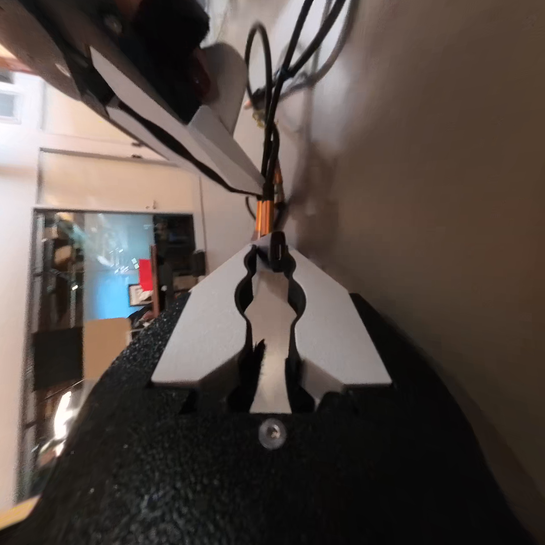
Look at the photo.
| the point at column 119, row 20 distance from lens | 8.2 cm |
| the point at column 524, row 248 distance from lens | 6.2 cm |
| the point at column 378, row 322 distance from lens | 8.2 cm |
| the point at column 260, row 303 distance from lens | 23.5 cm |
